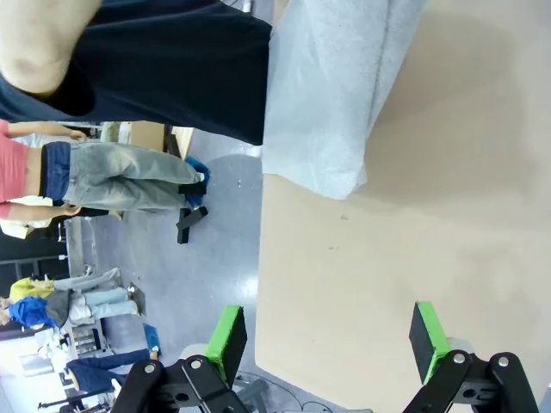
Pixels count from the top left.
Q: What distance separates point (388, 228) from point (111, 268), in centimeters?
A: 389
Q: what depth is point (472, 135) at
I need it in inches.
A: 14
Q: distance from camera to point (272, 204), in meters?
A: 0.61
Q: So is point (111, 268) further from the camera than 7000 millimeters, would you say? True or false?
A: false
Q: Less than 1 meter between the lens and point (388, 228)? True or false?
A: true
